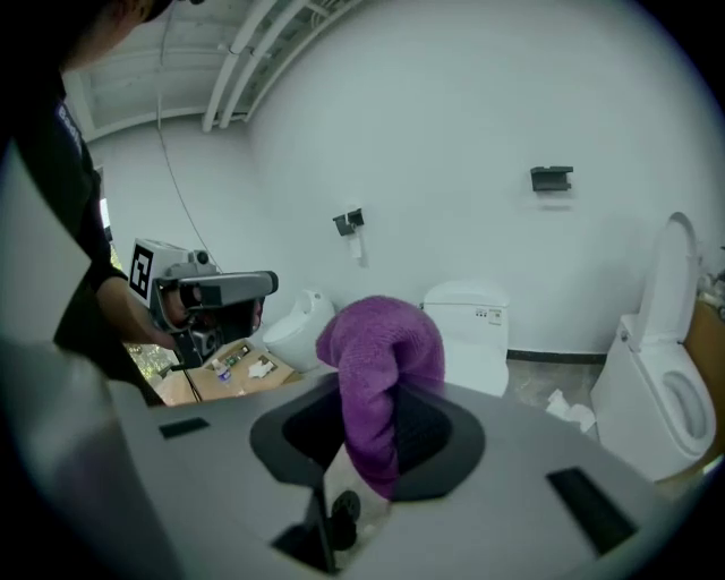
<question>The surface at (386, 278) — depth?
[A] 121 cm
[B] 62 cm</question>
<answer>[A]</answer>
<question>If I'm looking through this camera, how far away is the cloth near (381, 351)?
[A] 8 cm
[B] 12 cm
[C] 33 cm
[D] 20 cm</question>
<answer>[A]</answer>
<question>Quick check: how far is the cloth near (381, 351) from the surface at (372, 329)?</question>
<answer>1 cm</answer>
